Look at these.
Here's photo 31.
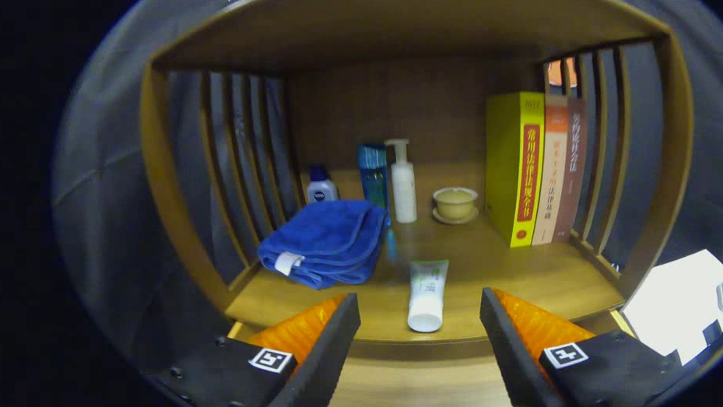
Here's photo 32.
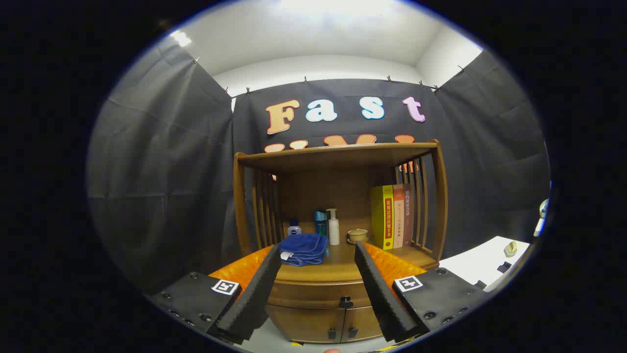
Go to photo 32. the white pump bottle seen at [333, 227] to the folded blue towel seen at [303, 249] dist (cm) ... 20.5
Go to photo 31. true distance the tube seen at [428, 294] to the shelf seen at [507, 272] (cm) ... 13.5
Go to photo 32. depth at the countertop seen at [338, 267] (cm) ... 42.5
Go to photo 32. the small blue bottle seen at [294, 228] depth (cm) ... 65.7
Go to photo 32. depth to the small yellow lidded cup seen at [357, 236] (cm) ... 60.6
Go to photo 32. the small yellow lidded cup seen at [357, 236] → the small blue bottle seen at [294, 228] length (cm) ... 27.7
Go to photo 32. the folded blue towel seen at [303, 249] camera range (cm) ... 48.7
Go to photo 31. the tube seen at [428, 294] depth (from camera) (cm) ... 24.5
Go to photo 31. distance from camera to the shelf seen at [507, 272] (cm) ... 29.1
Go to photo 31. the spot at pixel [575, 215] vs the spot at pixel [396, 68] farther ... spot at pixel [396, 68]
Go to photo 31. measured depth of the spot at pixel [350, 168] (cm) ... 50.9
